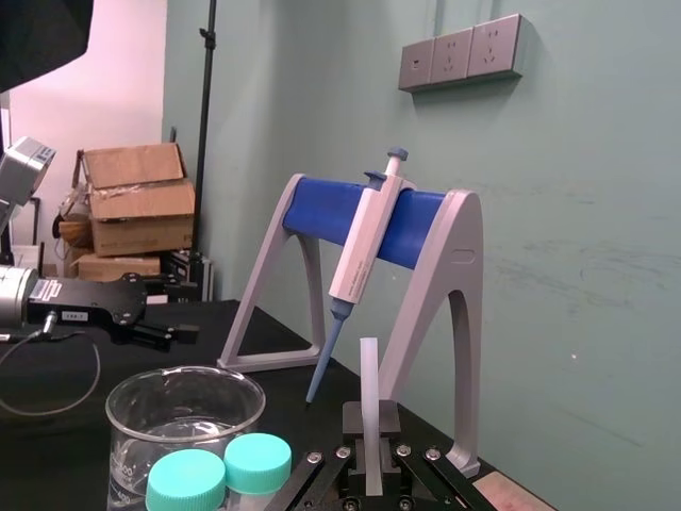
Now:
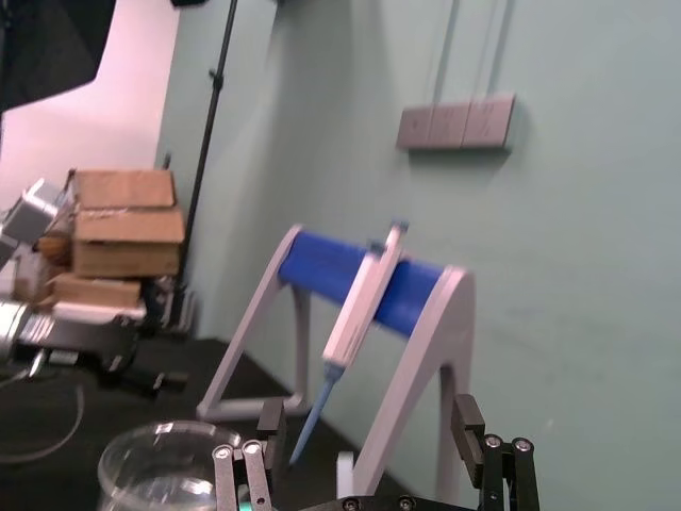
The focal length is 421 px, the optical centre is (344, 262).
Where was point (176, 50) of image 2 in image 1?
[168, 18]
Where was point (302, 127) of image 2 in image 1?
[302, 81]
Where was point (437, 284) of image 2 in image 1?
[441, 206]
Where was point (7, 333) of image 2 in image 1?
[16, 296]
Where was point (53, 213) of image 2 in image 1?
[38, 168]
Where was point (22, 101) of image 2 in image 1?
[19, 82]
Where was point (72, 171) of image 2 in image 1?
[81, 152]
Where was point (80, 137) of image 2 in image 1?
[85, 119]
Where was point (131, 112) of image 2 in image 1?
[132, 88]
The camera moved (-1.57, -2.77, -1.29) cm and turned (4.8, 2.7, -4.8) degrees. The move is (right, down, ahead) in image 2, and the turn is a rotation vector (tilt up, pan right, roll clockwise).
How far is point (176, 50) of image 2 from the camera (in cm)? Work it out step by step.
Same point in image 1: (168, 18)
Lens distortion: small
With the camera's turn undone = (168, 18) rotated by (-4.8, -2.7, 4.8) degrees = (172, 45)
Disparity in y = 45 - 50 = -5 px, too small to triangulate
Depth by eye ≈ 247.1 cm
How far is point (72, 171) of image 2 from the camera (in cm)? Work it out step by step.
Same point in image 1: (81, 152)
Lens distortion: small
With the camera's turn undone = (81, 152) rotated by (-4.8, -2.7, 4.8) degrees = (67, 164)
Disparity in y = 164 - 171 = -7 px, too small to triangulate
Depth by eye ≈ 166.3 cm
